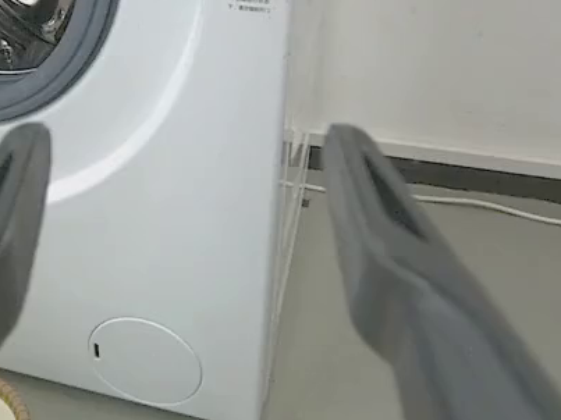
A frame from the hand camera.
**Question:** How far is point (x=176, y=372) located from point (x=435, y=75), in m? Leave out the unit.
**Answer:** 0.589

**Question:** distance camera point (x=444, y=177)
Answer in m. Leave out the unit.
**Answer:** 1.104

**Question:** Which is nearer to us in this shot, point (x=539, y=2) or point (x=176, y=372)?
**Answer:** point (x=176, y=372)

